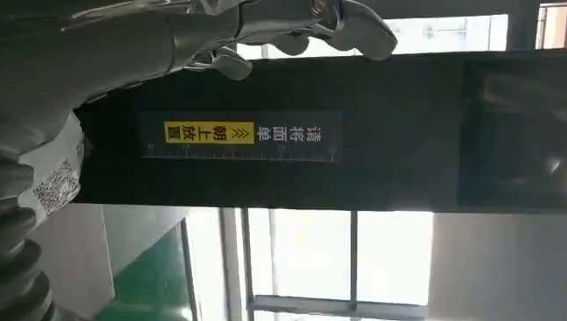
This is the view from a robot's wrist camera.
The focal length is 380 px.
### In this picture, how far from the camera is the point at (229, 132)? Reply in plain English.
Roughly 14.8 inches.

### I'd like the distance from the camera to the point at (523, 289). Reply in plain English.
Roughly 76.8 inches.

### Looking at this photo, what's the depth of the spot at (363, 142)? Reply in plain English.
Depth: 13.8 inches.

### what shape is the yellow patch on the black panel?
a long rectangle

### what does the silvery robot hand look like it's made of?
it looks like it's made of shiny metal or metal-coloured plastic.

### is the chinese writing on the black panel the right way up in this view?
no, the writing is upside down.

